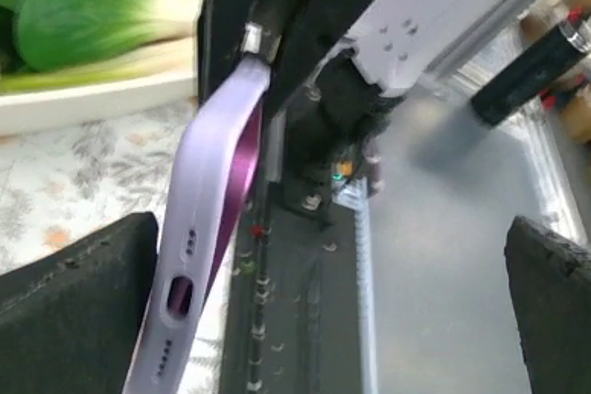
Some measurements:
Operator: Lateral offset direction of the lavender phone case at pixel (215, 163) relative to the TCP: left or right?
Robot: The answer is left.
